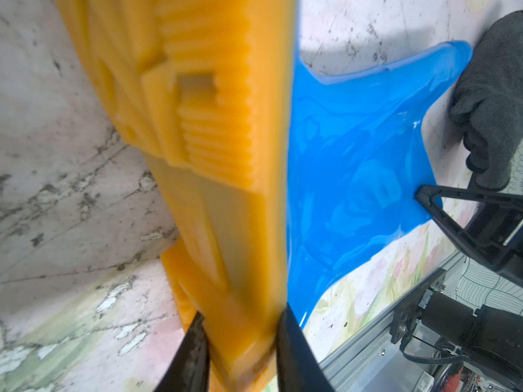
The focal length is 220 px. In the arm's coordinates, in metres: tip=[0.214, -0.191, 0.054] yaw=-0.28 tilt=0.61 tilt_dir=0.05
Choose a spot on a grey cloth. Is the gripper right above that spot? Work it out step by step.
Grey cloth: pixel (496, 91)
Going straight down, the gripper lands at: (242, 315)
Offset right in the picture ≈ 0.318 m
Offset up in the picture ≈ 0.103 m
Picture right, in the arm's axes = (cos(yaw), sin(yaw)) = (cos(-0.28), sin(-0.28)) = (0.961, -0.276)
Picture up, in the arm's axes = (-sin(yaw), cos(yaw)) = (0.276, 0.961)
Move = offset right * picture right + offset up * picture up = 0.318 * (0.961, -0.276) + 0.103 * (0.276, 0.961) = (0.334, 0.011) m
Target = tip + move = (0.214, -0.191) + (0.334, 0.011) = (0.548, -0.180) m
Length of the move = sqrt(0.334^2 + 0.011^2) = 0.334 m
Lined up (within 0.02 m)? 0.334 >= 0.02, so no
